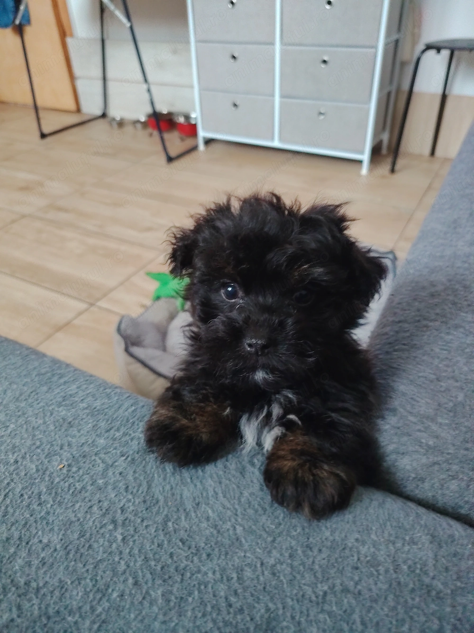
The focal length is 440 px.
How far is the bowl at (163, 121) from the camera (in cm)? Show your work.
Endpoints: (146, 122), (174, 122)
Real size ≈ 15.0 cm
Size in the image = 174 - 146 = 28 px
Depth = focal length · real size / size in the image = 440 · 15.0 / 28 = 235.7 cm
